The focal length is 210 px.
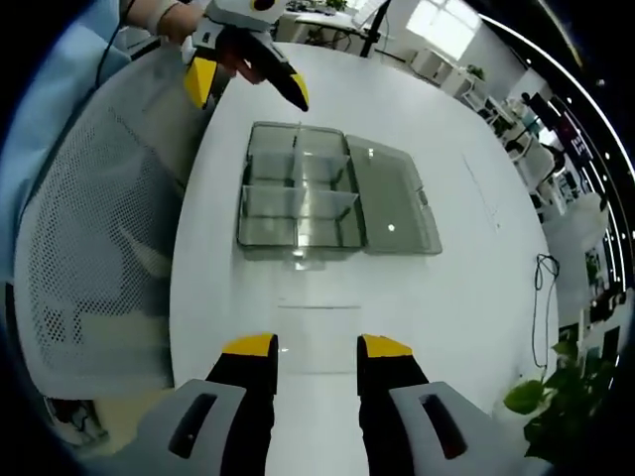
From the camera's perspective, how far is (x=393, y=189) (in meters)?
0.255

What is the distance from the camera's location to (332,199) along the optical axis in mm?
204

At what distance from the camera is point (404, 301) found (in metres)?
0.228

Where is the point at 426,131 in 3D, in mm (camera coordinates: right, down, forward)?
(256, -264, 400)

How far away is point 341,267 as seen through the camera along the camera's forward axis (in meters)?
0.225

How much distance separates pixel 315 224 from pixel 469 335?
283 mm

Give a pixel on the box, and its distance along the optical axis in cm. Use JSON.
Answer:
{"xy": [298, 197], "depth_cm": 19.7}

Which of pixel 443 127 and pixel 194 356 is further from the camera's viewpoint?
pixel 443 127

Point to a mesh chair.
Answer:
(99, 248)

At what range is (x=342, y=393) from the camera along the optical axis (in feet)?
0.571

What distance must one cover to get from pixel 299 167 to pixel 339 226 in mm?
84

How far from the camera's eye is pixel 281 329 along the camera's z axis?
18.7 cm

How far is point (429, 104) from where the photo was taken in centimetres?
49.9

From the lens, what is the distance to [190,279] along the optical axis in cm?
18.1

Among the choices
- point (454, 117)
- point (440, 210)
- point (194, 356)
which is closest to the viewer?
point (194, 356)

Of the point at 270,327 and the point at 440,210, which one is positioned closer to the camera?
the point at 270,327

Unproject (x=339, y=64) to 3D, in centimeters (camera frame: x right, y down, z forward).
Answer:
(6.4, -52.7, 45.5)

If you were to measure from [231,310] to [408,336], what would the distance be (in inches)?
7.73

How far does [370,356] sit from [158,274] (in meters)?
0.228
